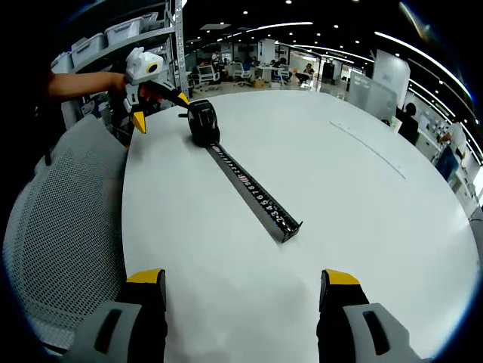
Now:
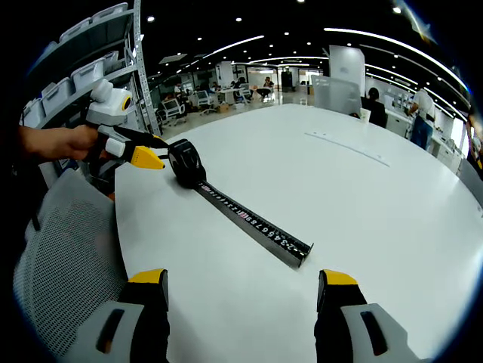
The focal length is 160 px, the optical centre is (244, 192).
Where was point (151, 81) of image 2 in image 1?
[189, 45]
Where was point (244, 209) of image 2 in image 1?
[246, 174]
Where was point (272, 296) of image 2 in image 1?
[247, 265]
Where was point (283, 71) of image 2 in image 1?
[326, 62]
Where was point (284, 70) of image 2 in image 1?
[327, 61]
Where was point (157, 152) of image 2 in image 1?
[178, 110]
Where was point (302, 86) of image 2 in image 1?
[342, 81]
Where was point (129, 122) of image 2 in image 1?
[159, 79]
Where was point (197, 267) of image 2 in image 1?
[186, 218]
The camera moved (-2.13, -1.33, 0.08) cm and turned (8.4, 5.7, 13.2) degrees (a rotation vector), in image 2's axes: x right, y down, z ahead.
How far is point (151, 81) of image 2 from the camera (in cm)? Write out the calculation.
In image 1: (189, 45)
Lens distortion: too large to triangulate
Estimated depth ≈ 366.8 cm
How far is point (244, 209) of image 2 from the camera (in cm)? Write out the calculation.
In image 1: (246, 174)
Lens distortion: small
With the camera's turn undone = (246, 174) rotated by (-8.4, -5.7, -13.2) degrees = (229, 199)
Parallax in x = 229 - 244 = -15 px
Pixels from centre = 229 - 244 = -15 px
Depth = (focal length × move right - pixels from centre × move ahead) / parallax = (160 × (-2.13) - (-15) × 0.08) / (-15) = (-340.8 - (-1.2)) / (-15) = -339.6 / (-15) = 22.6 cm
